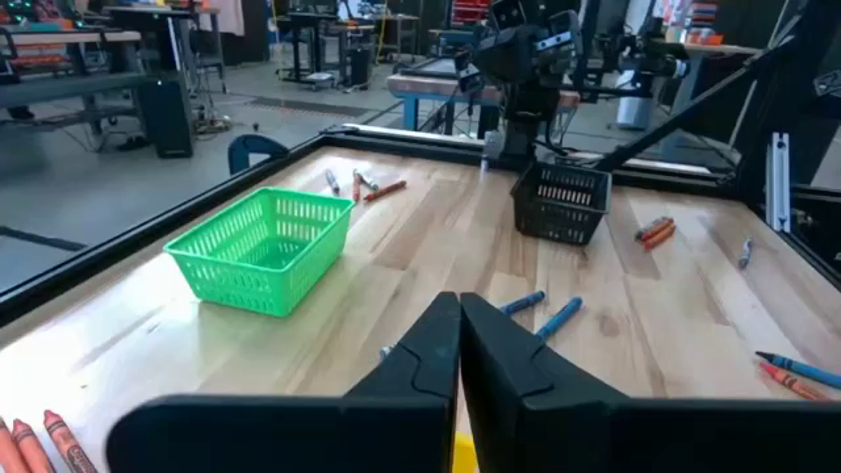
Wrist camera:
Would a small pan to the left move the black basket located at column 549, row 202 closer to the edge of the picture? Yes.
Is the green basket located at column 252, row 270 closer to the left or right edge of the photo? Left.
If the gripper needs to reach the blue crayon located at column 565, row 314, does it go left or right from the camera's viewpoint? Right.
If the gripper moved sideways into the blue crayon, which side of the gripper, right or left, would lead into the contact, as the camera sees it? Right.
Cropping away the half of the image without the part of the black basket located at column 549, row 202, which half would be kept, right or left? Right.
